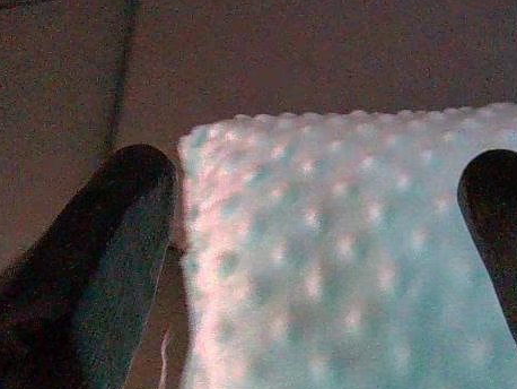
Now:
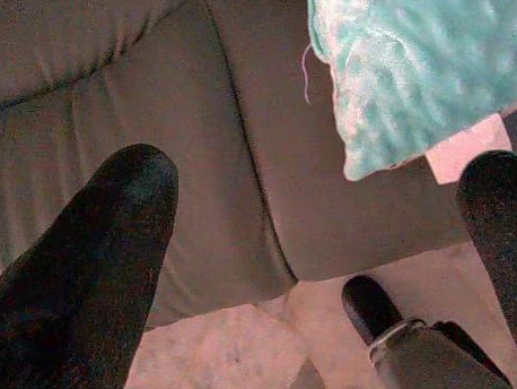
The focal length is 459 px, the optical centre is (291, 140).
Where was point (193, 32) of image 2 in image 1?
hidden
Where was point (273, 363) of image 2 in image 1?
out of view
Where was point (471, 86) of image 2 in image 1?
out of view
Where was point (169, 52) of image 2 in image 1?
hidden
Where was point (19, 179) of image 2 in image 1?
out of view
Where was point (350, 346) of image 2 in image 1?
out of view
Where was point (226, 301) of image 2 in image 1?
out of view
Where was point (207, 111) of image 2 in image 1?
out of view
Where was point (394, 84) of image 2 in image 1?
out of view
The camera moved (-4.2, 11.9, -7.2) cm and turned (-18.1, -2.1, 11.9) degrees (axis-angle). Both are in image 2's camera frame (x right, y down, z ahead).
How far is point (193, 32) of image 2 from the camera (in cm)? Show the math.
Same point in image 1: hidden, so can't triangulate
Depth by eye ≈ 37.9 cm
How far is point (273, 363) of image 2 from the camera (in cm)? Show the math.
Same point in image 1: out of view, so can't triangulate
Depth by eye ≈ 76.9 cm
